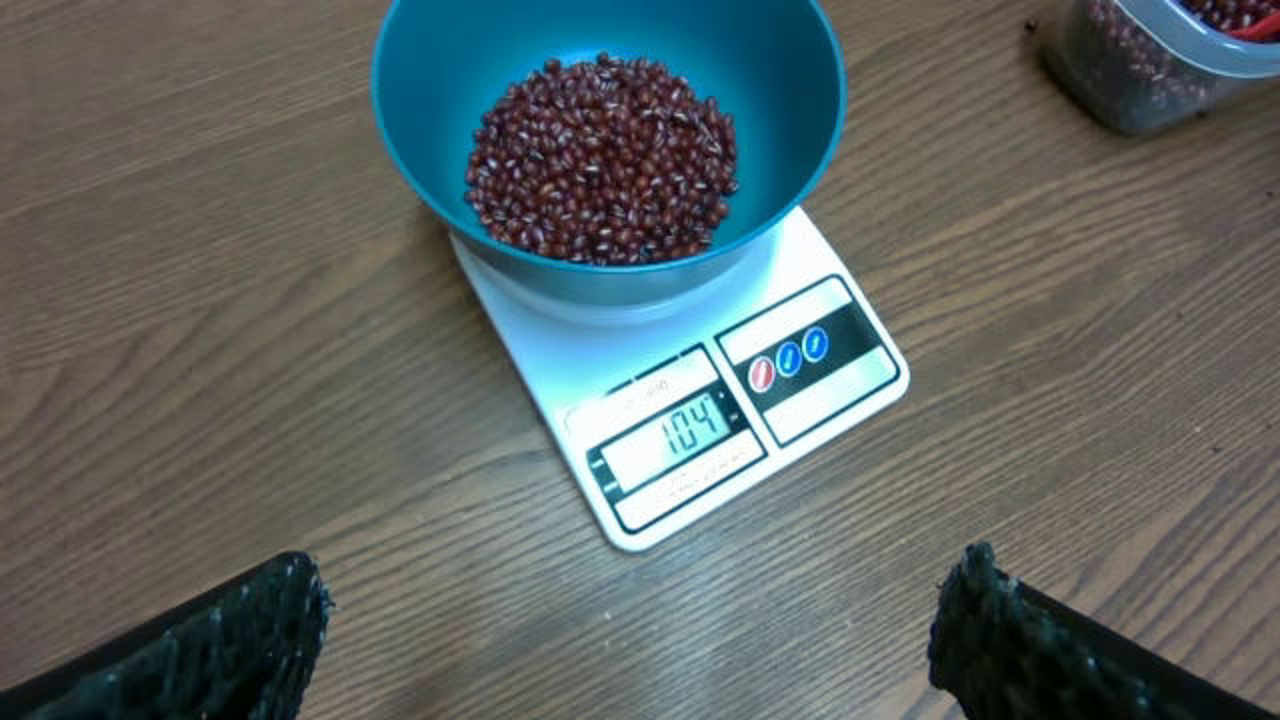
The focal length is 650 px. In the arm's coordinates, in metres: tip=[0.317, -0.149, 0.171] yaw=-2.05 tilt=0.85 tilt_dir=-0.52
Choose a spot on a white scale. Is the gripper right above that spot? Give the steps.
White scale: at (701, 387)
Spot straight below the gripper: (614, 617)
Gap right in the image: about 0.034 m
Gap up in the image: about 0.091 m
Image right, in the arm's axes = (cos(yaw), sin(yaw)) = (cos(-2.05), sin(-2.05)) = (-0.461, -0.887)
Image up, in the arm's axes = (-sin(yaw), cos(yaw)) = (0.887, -0.461)
Move = gap right * image right + gap up * image up = 0.034 * (-0.461, -0.887) + 0.091 * (0.887, -0.461) = (0.065, -0.072) m
Target = tip + move = (0.317, -0.149) + (0.065, -0.072) = (0.382, -0.221) m
Distance to move = sqrt(0.065^2 + (-0.072)^2) = 0.097 m
Lined up (within 0.02 m)? 0.097 >= 0.02, so no
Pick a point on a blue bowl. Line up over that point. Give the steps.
Blue bowl: at (753, 49)
Spot straight below the gripper: (614, 617)
Gap right in the image: about 0.052 m
Gap up in the image: about 0.225 m
Image right, in the arm's axes = (cos(yaw), sin(yaw)) = (cos(-2.05), sin(-2.05)) = (-0.461, -0.887)
Image up, in the arm's axes = (-sin(yaw), cos(yaw)) = (0.887, -0.461)
Move = gap right * image right + gap up * image up = 0.052 * (-0.461, -0.887) + 0.225 * (0.887, -0.461) = (0.176, -0.150) m
Target = tip + move = (0.317, -0.149) + (0.176, -0.150) = (0.493, -0.299) m
Distance to move = sqrt(0.176^2 + (-0.150)^2) = 0.231 m
Lined up already (within 0.02 m)? 0.231 >= 0.02, so no
